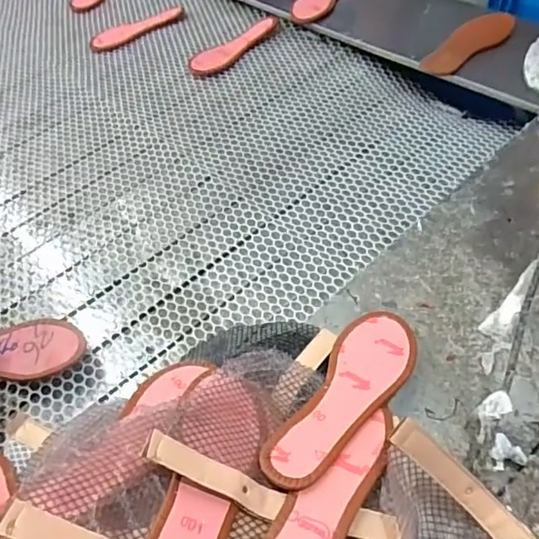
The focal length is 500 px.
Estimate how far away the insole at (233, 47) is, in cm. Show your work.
Opposite edges: (190, 69), (278, 23)
Actual size ~ 20.3 cm
Size in pixels = sqrt((278 - 190)**2 + (69 - 23)**2) = 99 px
Distance from the camera = focal length * actual size / size in pixels = 500 * 20.3 / 99 = 102.5 cm
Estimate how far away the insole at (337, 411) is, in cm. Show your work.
Opposite edges: (404, 321), (270, 481)
Actual size ~ 19.8 cm
Size in pixels = sqrt((404 - 270)**2 + (481 - 321)**2) = 209 px
Distance from the camera = focal length * actual size / size in pixels = 500 * 19.8 / 209 = 47.4 cm
